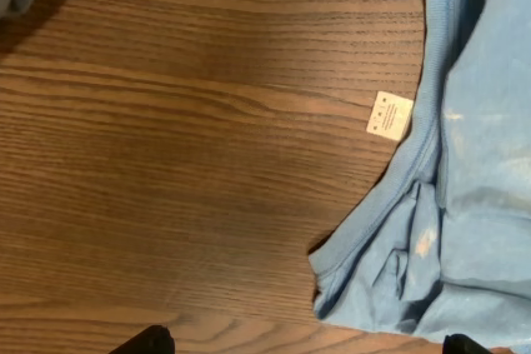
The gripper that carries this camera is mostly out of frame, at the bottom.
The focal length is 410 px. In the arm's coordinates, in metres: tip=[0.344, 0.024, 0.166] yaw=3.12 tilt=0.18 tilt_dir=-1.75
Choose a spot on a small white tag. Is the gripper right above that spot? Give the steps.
Small white tag: at (390, 116)
Going straight down, the gripper lands at: (301, 182)
Gap right in the picture ≈ 0.054 m
Gap up in the picture ≈ 0.041 m
Picture right, in the arm's axes = (cos(yaw), sin(yaw)) = (cos(3.12), sin(3.12)) = (-1.000, 0.022)
Picture up, in the arm's axes = (-sin(yaw), cos(yaw)) = (-0.022, -1.000)
Move = gap right × picture right + gap up × picture up = 0.054 × (-1.000, 0.022) + 0.041 × (-0.022, -1.000) = (-0.055, -0.040) m
Goal = tip + move = (0.344, 0.024) + (-0.055, -0.040) = (0.289, -0.016) m
Length of the move = √((-0.055)² + (-0.040)²) = 0.068 m
Lined up (within 0.02 m)? 0.068 ≥ 0.02, so no
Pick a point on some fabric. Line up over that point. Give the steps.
Fabric: at (521, 242)
Going straight down, the gripper lands at: (301, 182)
Gap right in the picture ≈ 0.151 m
Gap up in the picture ≈ -0.042 m
Picture right, in the arm's axes = (cos(yaw), sin(yaw)) = (cos(3.12), sin(3.12)) = (-1.000, 0.022)
Picture up, in the arm's axes = (-sin(yaw), cos(yaw)) = (-0.022, -1.000)
Move = gap right × picture right + gap up × picture up = 0.151 × (-1.000, 0.022) + (-0.042) × (-0.022, -1.000) = (-0.150, 0.045) m
Goal = tip + move = (0.344, 0.024) + (-0.150, 0.045) = (0.194, 0.069) m
Length of the move = √((-0.150)² + 0.045²) = 0.157 m
Lined up before the move (within 0.02 m)? 0.157 ≥ 0.02, so no
